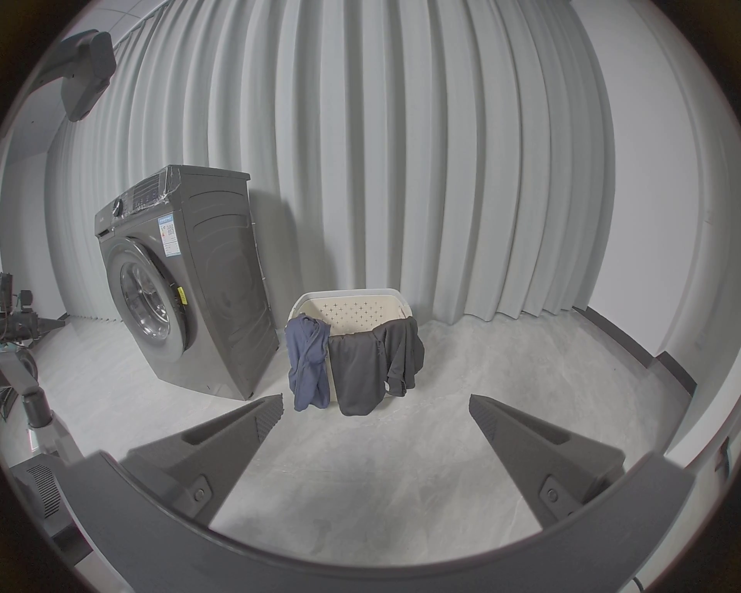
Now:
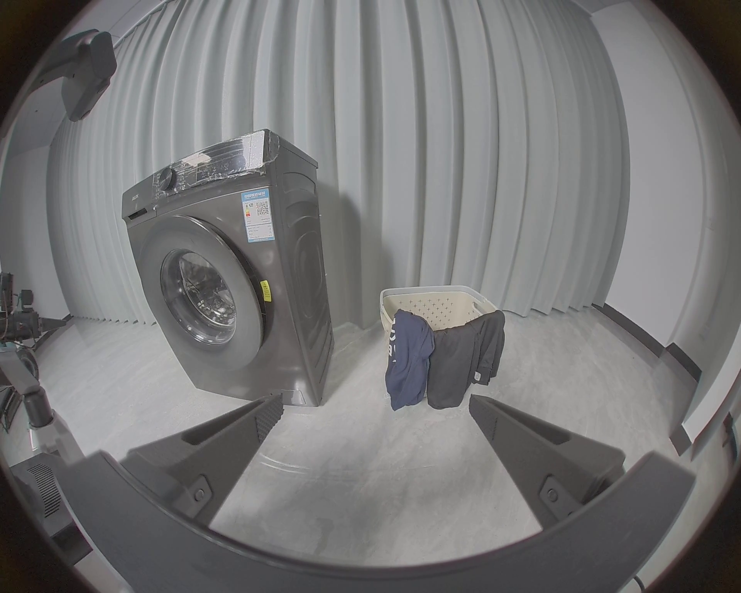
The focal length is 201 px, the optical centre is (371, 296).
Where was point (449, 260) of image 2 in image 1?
[390, 262]
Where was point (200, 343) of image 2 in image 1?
[151, 338]
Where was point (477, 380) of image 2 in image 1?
[387, 390]
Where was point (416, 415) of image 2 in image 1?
[332, 419]
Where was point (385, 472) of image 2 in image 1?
[286, 468]
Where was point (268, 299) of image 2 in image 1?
[184, 302]
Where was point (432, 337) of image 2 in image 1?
[325, 342]
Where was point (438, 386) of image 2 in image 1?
[344, 392]
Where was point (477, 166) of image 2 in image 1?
[419, 162]
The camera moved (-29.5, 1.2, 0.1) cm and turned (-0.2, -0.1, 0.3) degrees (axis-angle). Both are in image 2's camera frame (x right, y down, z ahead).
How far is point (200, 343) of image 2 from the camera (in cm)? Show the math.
Match in image 1: (151, 338)
Lens distortion: too large to triangulate
Estimated depth ≈ 52.5 cm
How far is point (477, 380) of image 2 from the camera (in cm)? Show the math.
Match in image 1: (387, 390)
Lens distortion: too large to triangulate
Estimated depth ≈ 58.5 cm
